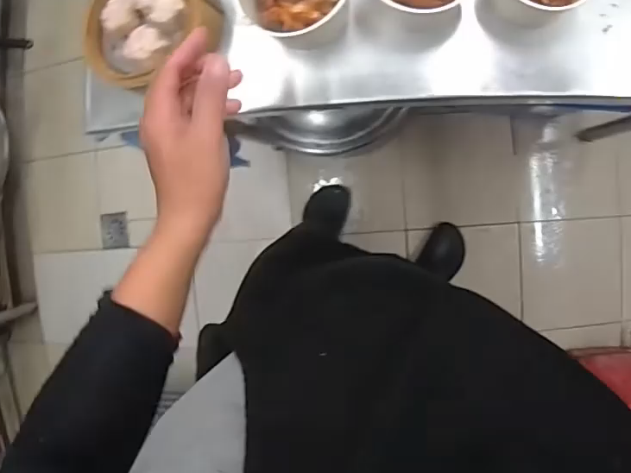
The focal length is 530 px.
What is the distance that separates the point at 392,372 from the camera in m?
0.294

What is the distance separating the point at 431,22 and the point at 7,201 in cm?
162.3

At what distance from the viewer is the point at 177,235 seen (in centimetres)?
37.6

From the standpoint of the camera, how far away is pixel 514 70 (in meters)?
0.512

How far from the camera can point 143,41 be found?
1.603ft

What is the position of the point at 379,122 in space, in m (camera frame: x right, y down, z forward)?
(0.134, -0.242, 1.107)

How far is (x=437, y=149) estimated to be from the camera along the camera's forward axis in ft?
4.346

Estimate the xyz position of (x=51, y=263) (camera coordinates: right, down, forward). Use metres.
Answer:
(-0.904, 0.090, 1.651)

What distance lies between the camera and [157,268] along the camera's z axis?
1.229 feet

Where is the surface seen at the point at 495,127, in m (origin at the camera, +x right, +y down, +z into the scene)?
(0.470, -0.288, 1.326)

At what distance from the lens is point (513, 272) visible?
4.454 feet

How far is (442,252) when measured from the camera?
135.8 cm

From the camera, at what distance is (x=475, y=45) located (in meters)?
0.516
